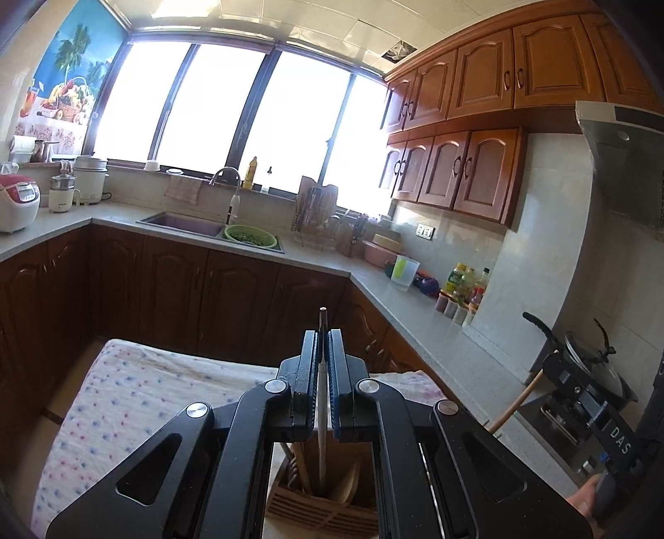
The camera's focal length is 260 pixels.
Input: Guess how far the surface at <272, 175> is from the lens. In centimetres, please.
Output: 175.3cm
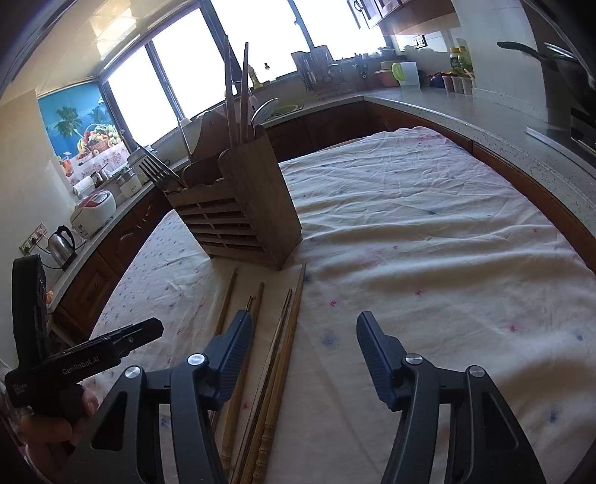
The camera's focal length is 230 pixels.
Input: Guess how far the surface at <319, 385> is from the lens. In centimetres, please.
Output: 14.6cm
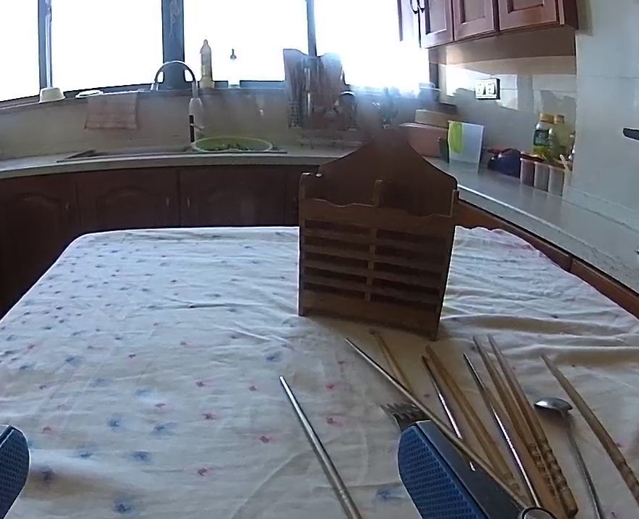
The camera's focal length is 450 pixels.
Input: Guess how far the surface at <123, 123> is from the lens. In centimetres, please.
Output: 177.4cm
